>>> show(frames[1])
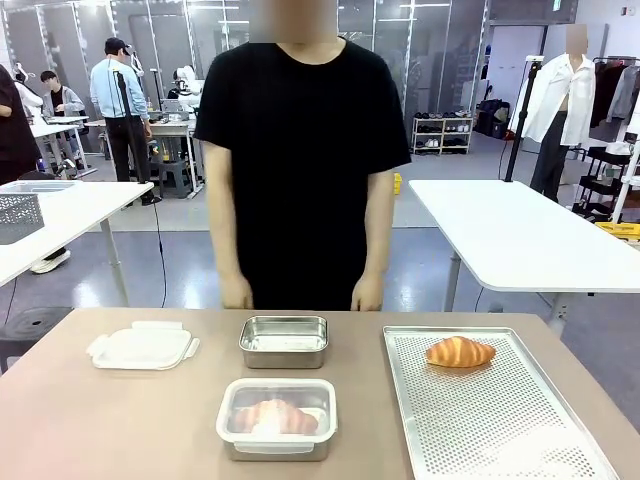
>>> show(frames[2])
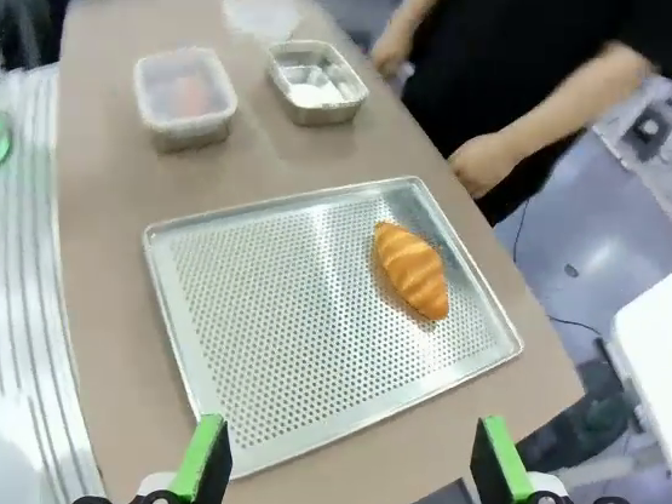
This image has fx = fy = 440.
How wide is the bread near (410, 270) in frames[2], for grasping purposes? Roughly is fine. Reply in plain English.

Measured across, the bread near (410, 270) in frames[2] comes to 3 inches.

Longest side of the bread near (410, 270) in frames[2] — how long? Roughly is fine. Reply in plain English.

End to end, the bread near (410, 270) in frames[2] spans about 5 inches.

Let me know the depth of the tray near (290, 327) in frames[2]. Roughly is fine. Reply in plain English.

Judging by eye, the tray near (290, 327) in frames[2] is 19 inches from the camera.

